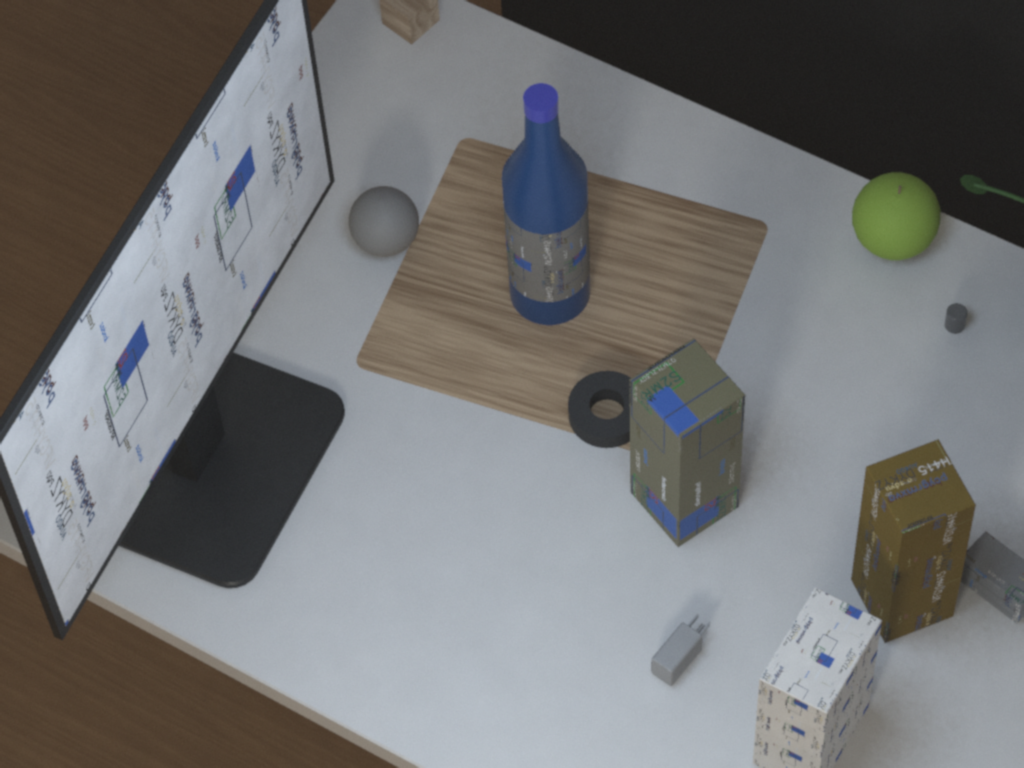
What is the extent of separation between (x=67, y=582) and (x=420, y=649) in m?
0.330

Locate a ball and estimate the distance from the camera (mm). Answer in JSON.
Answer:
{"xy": [383, 221], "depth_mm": 2702}

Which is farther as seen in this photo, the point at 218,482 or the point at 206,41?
the point at 206,41

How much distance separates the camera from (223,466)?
2630mm

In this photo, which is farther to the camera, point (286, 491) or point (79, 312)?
point (286, 491)

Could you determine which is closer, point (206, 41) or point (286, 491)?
point (286, 491)

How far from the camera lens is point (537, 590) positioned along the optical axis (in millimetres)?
2564

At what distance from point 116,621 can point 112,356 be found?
1.013 m

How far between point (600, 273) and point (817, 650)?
0.534 meters

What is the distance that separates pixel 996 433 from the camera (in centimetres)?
262.9

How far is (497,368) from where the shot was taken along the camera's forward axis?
268.5 centimetres

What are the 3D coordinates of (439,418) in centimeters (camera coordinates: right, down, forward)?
(-6.6, 3.2, 266.0)

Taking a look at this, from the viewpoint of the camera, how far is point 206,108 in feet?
7.592

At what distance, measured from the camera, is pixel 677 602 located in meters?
2.552

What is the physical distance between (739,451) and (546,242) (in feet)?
0.856

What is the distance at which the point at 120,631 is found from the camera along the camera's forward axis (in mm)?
3265

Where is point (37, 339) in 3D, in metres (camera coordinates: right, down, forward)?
(-0.568, -0.053, 3.474)

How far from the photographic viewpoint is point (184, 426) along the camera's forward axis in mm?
2515
